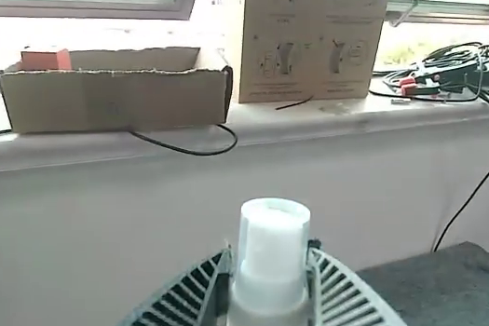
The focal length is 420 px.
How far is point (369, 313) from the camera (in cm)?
9.9
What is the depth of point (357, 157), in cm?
55.6
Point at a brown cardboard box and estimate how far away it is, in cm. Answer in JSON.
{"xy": [154, 88], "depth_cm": 35.0}
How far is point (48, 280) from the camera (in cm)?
44.3
